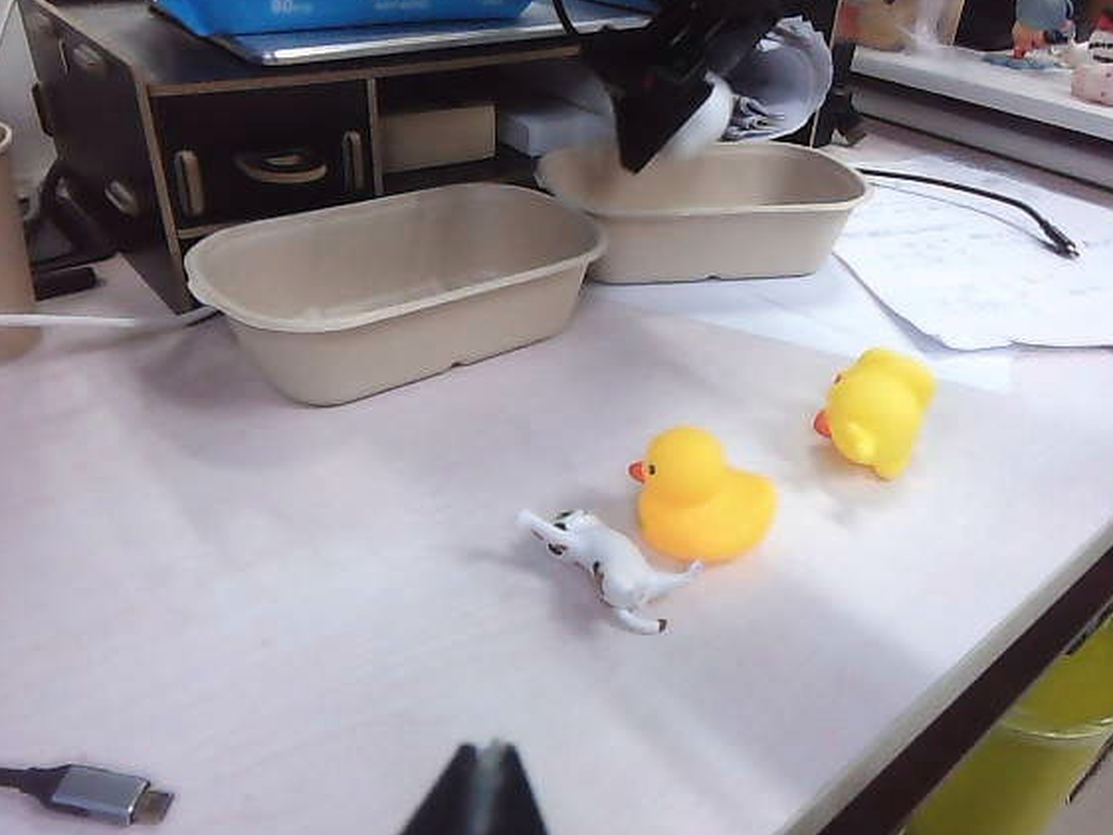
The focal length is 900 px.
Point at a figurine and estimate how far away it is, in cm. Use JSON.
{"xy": [876, 402], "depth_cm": 34.8}
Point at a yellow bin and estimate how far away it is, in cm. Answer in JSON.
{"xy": [973, 830], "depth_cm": 92.3}
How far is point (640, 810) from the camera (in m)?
0.236
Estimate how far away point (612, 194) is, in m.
0.556
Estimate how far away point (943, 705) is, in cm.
28.1
